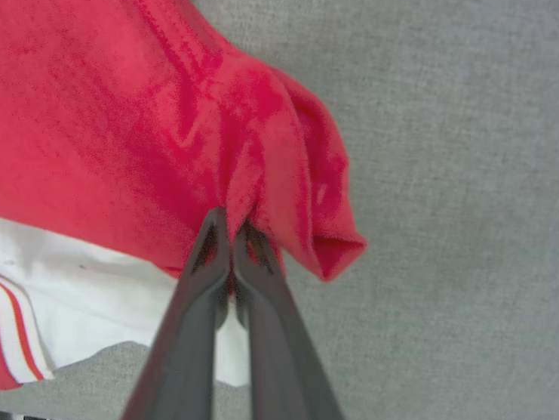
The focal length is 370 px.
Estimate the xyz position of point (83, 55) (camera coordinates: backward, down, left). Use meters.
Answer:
(-0.124, -0.057, 0.071)

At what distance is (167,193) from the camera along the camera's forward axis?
0.450 feet

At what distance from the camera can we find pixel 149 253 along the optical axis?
14.2 centimetres

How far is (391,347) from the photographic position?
179 mm

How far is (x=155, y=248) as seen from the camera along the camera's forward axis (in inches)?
5.57

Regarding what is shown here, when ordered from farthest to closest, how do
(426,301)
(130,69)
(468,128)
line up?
(426,301), (468,128), (130,69)

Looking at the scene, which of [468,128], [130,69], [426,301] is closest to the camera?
[130,69]

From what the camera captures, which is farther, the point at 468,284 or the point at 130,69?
the point at 468,284

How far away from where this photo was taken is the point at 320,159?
13.2 cm

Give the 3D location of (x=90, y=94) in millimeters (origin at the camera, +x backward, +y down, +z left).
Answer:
(-127, -43, 70)

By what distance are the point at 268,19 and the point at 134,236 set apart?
9.6cm

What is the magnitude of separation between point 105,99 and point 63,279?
0.075 m

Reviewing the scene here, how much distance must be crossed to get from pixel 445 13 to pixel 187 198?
116mm

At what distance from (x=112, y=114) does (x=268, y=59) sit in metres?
0.062

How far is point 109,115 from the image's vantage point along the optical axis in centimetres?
13.0

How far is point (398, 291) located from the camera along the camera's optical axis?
170mm

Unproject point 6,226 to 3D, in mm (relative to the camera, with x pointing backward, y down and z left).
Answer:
(-137, 7, 112)

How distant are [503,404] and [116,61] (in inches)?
9.26

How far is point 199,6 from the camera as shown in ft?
0.413

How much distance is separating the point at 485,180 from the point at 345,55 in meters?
0.076

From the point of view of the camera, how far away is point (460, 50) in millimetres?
143

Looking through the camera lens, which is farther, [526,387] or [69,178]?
[526,387]
